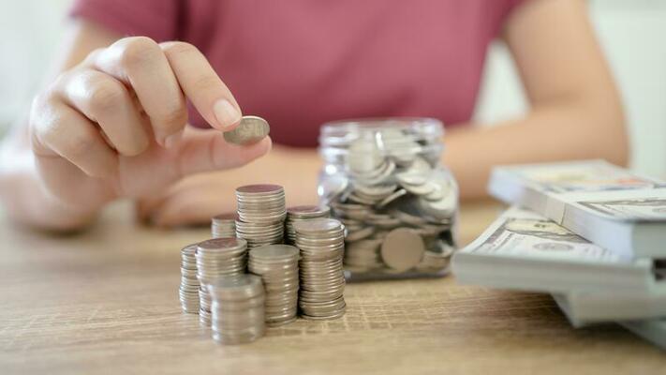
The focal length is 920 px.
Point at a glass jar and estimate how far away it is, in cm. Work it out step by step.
Pixel: (389, 195)
Edge pixels: (364, 120), (415, 276)
Size in pixels = √((415 − 364)² + (276 − 120)²) = 164 px
Actual size ≈ 9.3 cm
Distance = focal length × actual size ÷ size in pixels = 920 × 9.3 ÷ 164 = 52.2 cm
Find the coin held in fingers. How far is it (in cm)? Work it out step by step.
Pixel: (248, 131)
Edge pixels: (225, 139), (267, 124)
Size in pixels = √((267 − 225)² + (139 − 124)²) = 45 px
Actual size ≈ 2.4 cm
Distance = focal length × actual size ÷ size in pixels = 920 × 2.4 ÷ 45 = 49.1 cm
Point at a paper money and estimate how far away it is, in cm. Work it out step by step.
Pixel: (546, 260)
Edge pixels: (454, 254), (653, 275)
Size in pixels = √((653 − 454)² + (275 − 254)²) = 200 px
Actual size ≈ 9.3 cm
Distance = focal length × actual size ÷ size in pixels = 920 × 9.3 ÷ 200 = 42.8 cm
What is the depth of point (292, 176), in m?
0.715
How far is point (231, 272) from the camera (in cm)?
45.4
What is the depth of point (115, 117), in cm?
49.0
